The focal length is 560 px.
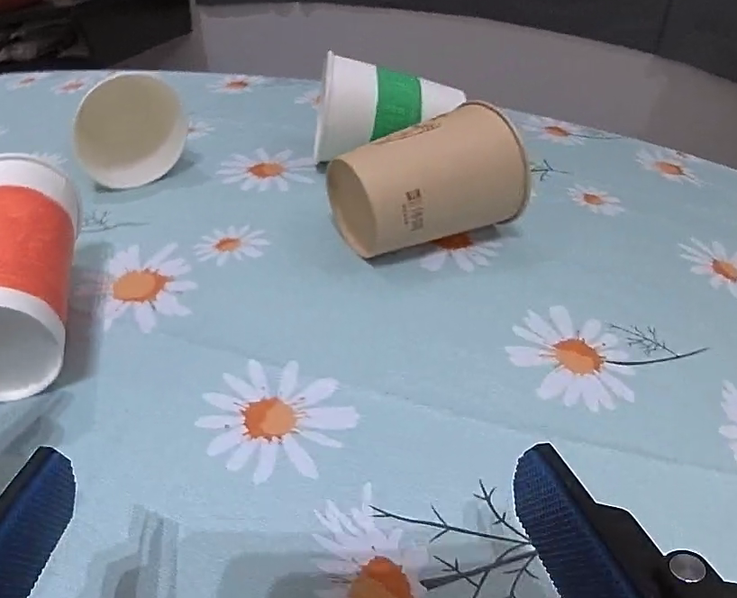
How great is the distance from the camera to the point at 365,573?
14.8 centimetres

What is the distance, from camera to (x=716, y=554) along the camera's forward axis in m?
0.15

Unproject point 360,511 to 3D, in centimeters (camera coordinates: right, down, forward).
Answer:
(-0.1, 6.6, 16.4)

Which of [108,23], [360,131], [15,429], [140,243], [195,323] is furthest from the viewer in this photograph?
[108,23]

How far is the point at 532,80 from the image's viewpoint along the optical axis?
0.92 meters

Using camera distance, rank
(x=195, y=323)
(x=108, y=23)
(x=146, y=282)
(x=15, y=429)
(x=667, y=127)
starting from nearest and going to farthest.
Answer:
(x=15, y=429) → (x=195, y=323) → (x=146, y=282) → (x=108, y=23) → (x=667, y=127)

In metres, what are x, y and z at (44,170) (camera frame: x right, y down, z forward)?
(-0.137, -0.056, 0.203)

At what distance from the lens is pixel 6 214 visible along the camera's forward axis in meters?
0.18

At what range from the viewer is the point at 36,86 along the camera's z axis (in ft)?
1.75

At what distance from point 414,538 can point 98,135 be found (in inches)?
11.40

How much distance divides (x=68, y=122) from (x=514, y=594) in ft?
1.59

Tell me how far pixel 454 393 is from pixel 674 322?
0.433ft

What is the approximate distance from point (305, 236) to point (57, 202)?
12.8cm

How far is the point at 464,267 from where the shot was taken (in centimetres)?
27.4

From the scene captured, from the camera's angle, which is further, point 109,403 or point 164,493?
point 109,403

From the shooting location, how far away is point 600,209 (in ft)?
1.11

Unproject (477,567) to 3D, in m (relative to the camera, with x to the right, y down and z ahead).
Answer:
(0.035, 0.080, 0.151)

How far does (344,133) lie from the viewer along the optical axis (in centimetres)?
32.1

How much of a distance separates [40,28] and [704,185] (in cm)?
114.6

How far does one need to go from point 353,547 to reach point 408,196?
0.15 m

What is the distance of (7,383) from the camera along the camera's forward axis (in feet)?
0.58

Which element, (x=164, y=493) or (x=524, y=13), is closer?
(x=164, y=493)

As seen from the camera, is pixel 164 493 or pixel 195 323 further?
pixel 195 323
